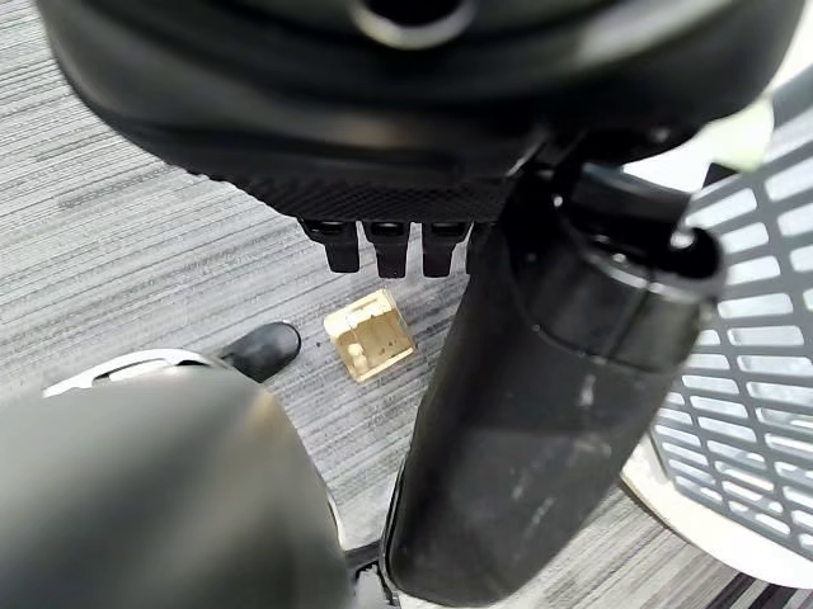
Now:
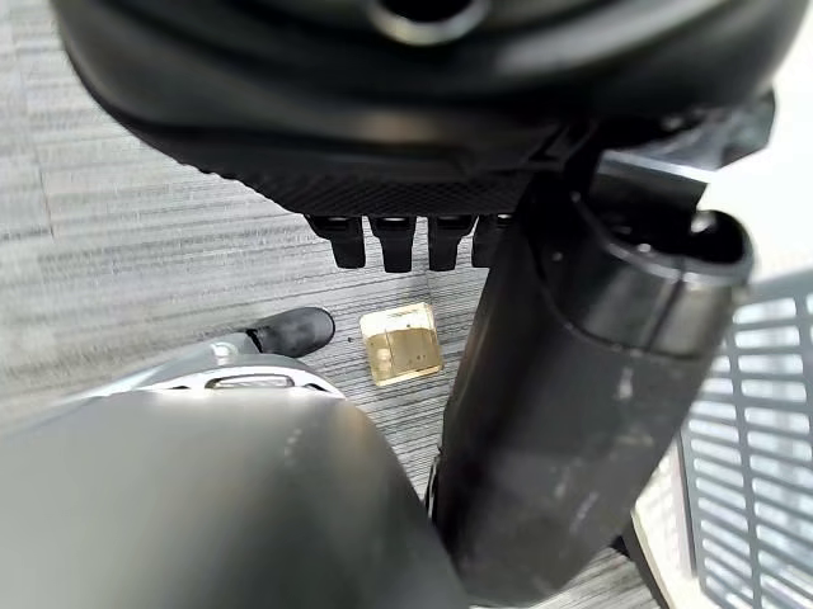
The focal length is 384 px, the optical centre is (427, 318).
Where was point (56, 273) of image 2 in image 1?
[11, 354]
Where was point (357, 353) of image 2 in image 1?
[330, 355]
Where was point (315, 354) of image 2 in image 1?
[289, 367]
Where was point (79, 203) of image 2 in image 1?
[13, 281]
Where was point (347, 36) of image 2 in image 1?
on the gripper
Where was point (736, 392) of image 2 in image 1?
hidden
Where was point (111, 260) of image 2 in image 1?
[60, 328]
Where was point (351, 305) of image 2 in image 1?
[310, 310]
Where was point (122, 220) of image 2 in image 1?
[60, 286]
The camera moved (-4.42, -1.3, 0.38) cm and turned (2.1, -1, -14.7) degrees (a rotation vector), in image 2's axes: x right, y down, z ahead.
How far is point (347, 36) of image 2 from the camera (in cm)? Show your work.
Same point in image 1: it moves with the camera, so can't triangulate
Depth by eye ~ 4.1 cm
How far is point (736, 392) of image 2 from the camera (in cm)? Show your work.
Same point in image 1: hidden, so can't triangulate
Depth by eye ~ 21.9 cm
